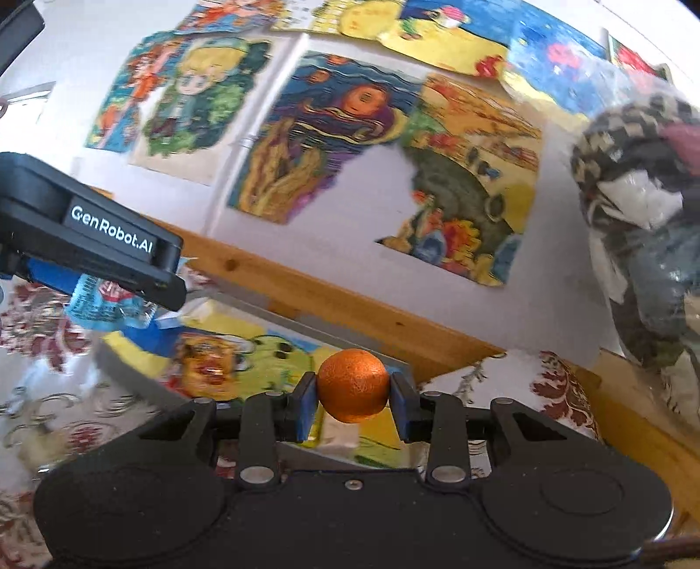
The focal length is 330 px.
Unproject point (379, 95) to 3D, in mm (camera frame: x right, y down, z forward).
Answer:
(48, -391, 531)

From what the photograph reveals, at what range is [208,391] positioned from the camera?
307 millimetres

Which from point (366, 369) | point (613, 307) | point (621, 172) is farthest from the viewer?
point (613, 307)

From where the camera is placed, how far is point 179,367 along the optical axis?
1.026ft

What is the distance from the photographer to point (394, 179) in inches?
21.45

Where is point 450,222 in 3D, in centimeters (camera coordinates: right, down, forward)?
(16.8, -13.9, 54.3)

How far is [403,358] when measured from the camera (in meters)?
0.499

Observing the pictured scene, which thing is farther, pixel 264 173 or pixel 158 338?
pixel 264 173

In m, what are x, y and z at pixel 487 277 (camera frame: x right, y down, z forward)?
(0.235, -0.043, 0.546)

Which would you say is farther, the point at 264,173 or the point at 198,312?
the point at 264,173

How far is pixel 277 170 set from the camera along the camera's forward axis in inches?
22.04

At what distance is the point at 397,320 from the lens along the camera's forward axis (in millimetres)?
496

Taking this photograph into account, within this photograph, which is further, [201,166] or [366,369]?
[201,166]

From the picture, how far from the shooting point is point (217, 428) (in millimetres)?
83

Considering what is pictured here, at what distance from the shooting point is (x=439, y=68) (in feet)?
1.684

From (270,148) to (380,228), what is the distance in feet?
0.851

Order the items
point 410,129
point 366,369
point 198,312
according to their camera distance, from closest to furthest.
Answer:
point 366,369, point 198,312, point 410,129

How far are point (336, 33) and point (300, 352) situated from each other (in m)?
0.632

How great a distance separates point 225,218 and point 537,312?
0.612 m

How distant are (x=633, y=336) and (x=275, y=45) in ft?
2.746

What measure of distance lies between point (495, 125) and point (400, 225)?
10.97 inches

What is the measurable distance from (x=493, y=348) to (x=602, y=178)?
30.8cm

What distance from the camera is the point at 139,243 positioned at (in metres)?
0.093
